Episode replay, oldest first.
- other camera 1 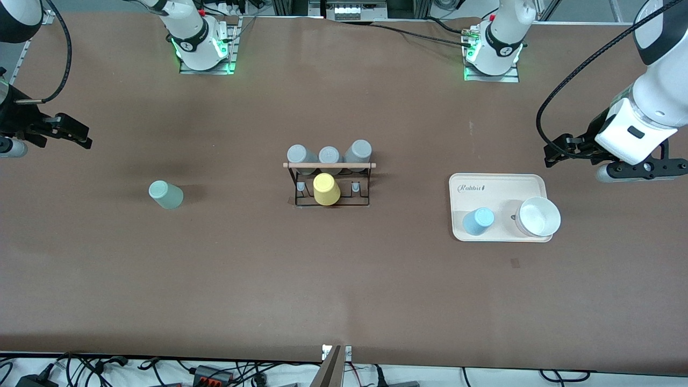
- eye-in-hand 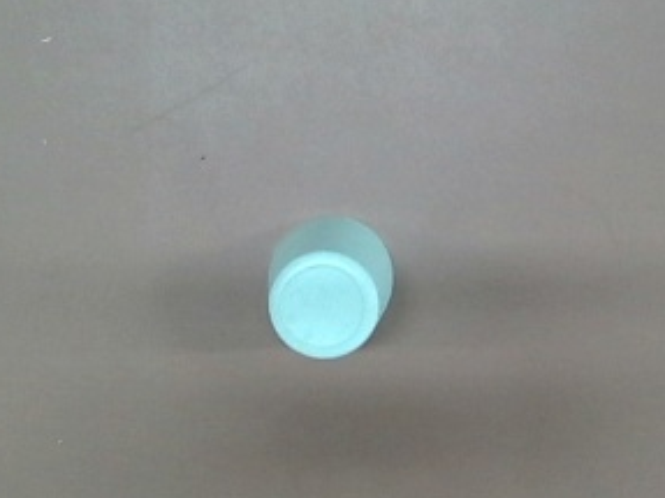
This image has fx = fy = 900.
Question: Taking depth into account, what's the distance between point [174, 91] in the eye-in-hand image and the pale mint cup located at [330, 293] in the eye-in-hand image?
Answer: 164 mm

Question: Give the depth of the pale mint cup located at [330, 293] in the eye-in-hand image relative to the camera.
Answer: 454 mm

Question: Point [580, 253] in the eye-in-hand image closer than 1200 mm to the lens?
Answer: yes

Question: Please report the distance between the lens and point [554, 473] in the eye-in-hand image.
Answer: 550 mm

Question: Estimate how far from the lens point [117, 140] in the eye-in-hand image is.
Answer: 534 mm

